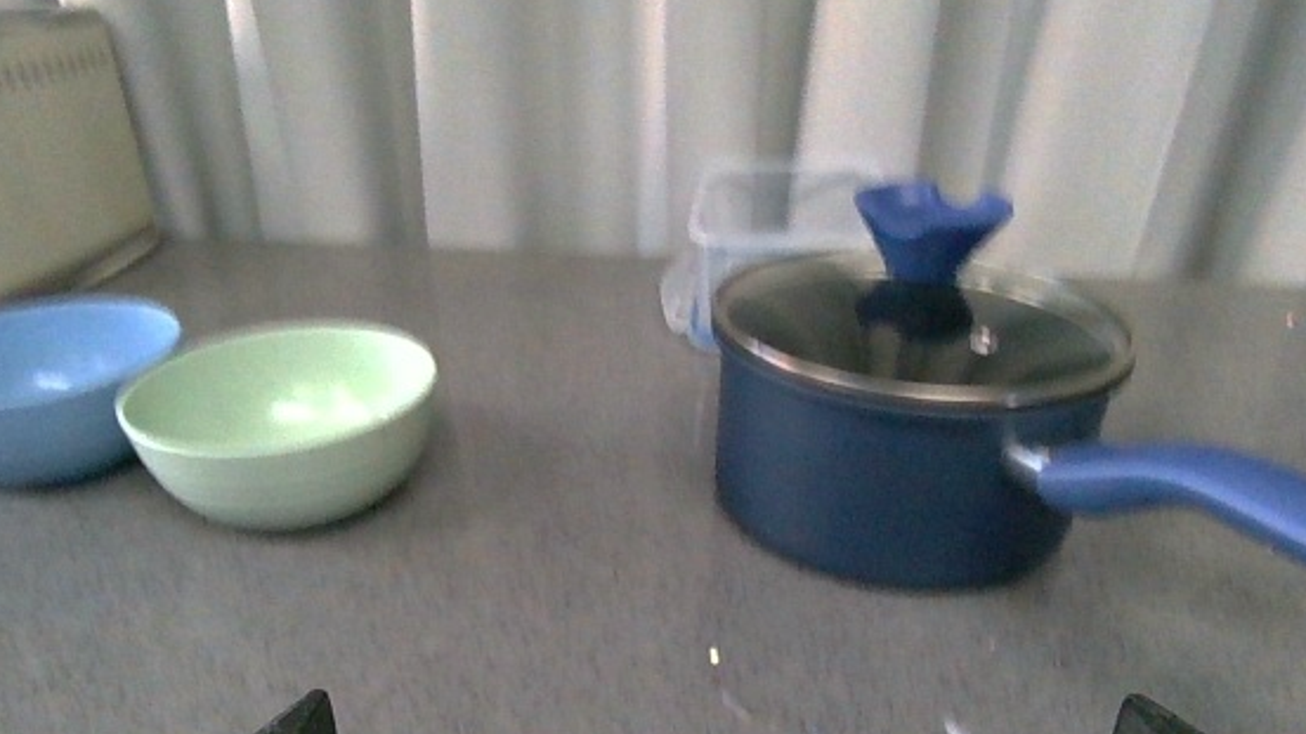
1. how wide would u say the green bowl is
Approximately 12.0 centimeters
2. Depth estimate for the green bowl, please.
Approximately 47.0 centimeters
